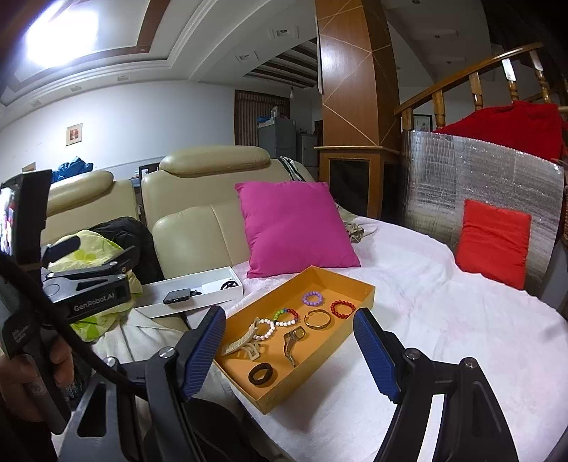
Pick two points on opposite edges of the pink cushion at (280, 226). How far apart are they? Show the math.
Real size ≈ 36.0 cm
Endpoints: (245, 231), (342, 219)
Size in pixels = √((342 − 245)² + (231 − 219)²) = 98 px
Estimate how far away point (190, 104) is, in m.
3.285
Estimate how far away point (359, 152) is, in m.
1.041
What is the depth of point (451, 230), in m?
0.954
